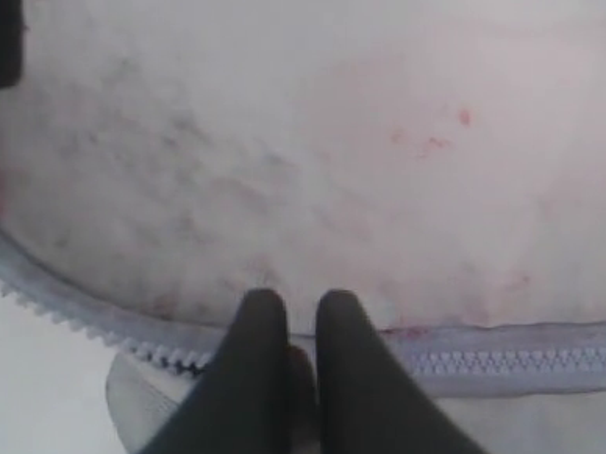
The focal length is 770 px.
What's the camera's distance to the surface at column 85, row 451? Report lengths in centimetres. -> 29.4 centimetres
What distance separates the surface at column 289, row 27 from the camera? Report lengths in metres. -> 0.249 metres
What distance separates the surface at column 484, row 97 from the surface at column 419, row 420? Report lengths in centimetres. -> 18.9 centimetres
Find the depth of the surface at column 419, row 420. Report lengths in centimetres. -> 8.3 centimetres
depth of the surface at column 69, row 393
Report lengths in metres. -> 0.295 metres
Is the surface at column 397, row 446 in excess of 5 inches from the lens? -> No
